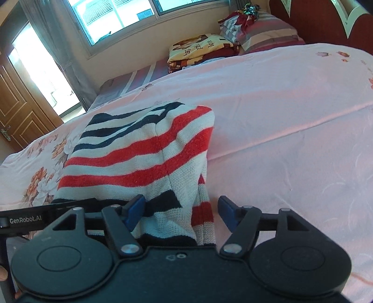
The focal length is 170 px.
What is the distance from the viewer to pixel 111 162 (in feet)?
0.626

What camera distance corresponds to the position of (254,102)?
22.8 centimetres

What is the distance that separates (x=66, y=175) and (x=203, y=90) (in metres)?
0.260

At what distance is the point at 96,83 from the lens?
1675 mm

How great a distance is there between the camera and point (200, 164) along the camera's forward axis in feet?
0.495

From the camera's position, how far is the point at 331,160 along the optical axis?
0.133m

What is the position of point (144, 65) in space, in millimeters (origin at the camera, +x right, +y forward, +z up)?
(-400, 1577, 954)

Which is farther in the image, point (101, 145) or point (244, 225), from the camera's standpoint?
point (101, 145)

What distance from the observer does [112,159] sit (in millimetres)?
194

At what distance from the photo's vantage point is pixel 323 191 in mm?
121

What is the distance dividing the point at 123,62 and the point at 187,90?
1640mm

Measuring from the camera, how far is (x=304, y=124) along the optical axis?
0.568 feet

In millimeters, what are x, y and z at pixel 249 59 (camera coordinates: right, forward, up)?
(147, 324, 222)

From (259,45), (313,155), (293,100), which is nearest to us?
(313,155)

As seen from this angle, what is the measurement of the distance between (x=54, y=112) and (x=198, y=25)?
91.05 inches

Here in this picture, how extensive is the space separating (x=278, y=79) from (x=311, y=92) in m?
0.064

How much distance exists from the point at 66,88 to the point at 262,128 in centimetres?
394.2

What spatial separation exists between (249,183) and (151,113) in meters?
0.149

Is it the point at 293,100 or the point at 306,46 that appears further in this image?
the point at 306,46

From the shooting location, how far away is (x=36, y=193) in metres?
0.297

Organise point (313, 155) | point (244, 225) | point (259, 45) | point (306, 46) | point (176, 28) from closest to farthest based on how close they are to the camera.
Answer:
1. point (244, 225)
2. point (313, 155)
3. point (306, 46)
4. point (259, 45)
5. point (176, 28)

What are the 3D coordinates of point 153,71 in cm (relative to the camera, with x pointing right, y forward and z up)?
(-25.1, 132.9, 73.4)

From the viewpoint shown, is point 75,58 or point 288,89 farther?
point 75,58
